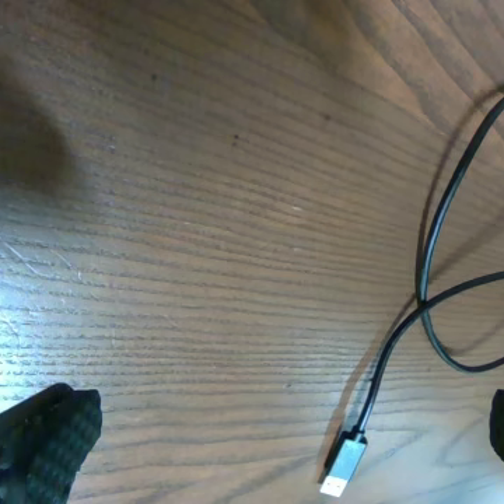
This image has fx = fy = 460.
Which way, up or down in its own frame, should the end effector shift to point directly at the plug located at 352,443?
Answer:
down
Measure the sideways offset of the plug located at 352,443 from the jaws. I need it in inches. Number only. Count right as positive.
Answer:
+1.2
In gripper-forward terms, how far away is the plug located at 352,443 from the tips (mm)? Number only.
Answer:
108
